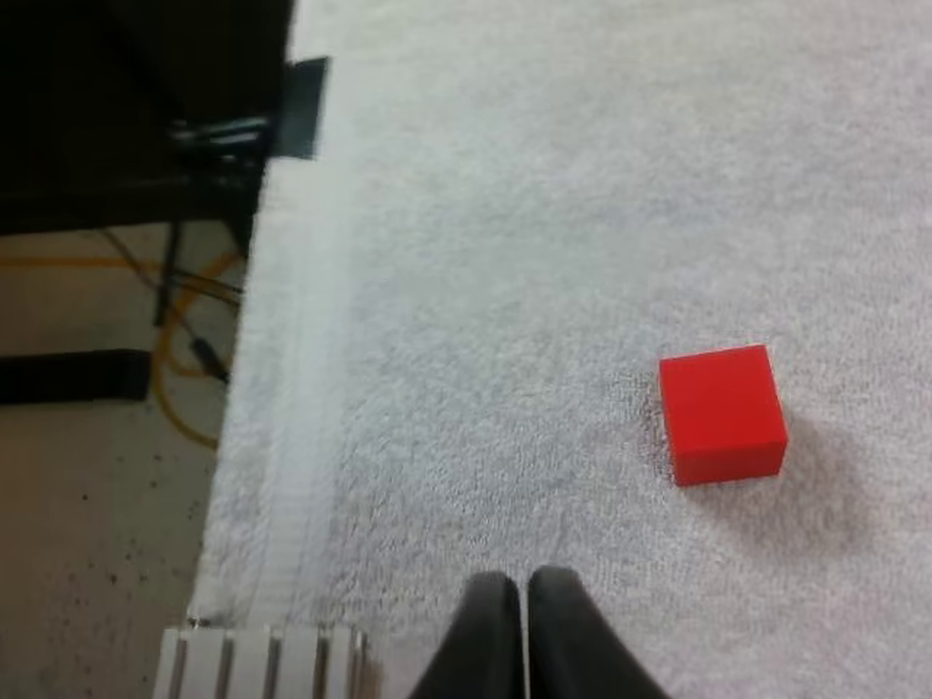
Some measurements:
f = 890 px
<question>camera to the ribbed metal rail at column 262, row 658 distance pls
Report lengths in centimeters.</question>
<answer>~33cm</answer>
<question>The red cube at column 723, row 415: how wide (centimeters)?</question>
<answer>~4cm</answer>
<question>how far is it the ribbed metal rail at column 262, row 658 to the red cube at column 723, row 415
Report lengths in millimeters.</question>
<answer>~189mm</answer>
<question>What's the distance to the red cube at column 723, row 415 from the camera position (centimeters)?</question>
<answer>~31cm</answer>
